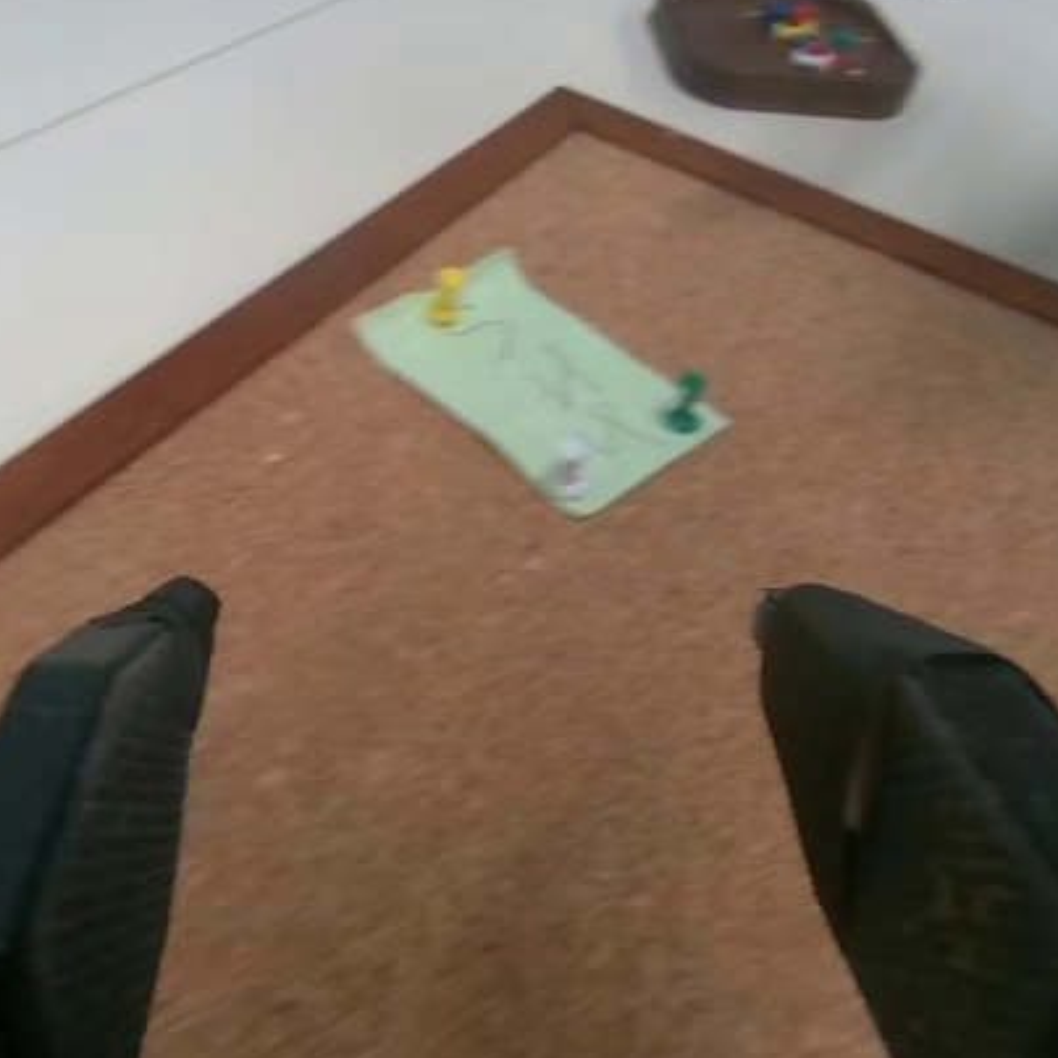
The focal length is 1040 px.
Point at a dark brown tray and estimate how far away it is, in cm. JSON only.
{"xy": [723, 53], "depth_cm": 36.0}
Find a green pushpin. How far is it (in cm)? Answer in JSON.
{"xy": [681, 421], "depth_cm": 23.2}
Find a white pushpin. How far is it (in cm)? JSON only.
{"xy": [571, 455], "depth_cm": 21.9}
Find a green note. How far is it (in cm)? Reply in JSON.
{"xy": [518, 371], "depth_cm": 23.9}
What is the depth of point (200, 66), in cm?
34.8
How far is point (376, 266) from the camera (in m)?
0.26
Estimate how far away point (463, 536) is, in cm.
20.6
